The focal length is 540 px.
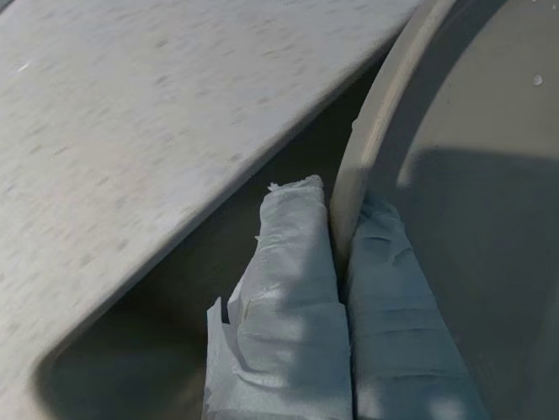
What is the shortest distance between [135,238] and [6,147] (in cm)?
8.7

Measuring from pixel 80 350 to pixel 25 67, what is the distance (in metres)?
0.151

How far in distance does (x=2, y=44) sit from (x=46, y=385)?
7.17 inches

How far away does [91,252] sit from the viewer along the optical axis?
0.257 metres

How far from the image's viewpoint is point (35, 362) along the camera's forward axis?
0.797 feet

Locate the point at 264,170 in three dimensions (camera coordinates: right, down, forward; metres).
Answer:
(-0.008, -0.020, 0.281)

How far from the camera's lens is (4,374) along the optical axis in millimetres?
243

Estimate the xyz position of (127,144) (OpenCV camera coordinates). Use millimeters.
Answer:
(-76, -32, 272)

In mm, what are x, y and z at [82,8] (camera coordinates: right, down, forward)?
(-105, -107, 293)

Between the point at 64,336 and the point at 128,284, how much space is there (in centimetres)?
3.7

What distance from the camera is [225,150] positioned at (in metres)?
0.267

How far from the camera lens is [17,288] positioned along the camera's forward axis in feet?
0.835

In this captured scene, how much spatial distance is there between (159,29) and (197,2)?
0.024 m

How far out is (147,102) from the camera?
27.7cm

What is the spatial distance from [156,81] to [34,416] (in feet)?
0.553

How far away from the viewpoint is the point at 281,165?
0.947ft

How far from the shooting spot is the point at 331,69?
0.270 m

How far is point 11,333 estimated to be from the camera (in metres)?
0.248
